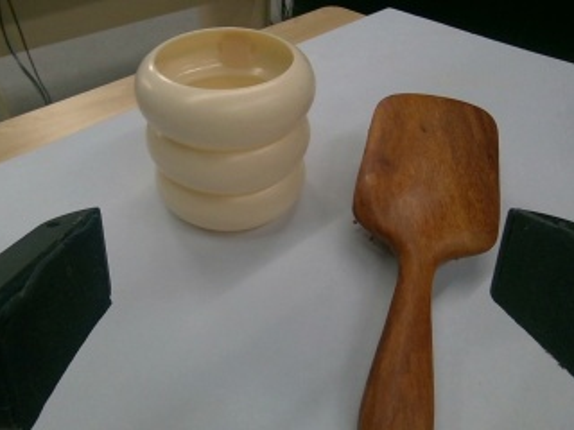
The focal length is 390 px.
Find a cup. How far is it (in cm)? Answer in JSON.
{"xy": [225, 126], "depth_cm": 19.8}
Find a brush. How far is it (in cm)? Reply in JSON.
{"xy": [424, 171], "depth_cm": 23.7}
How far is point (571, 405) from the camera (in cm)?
18.5
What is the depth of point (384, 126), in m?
0.27
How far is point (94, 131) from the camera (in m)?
0.34
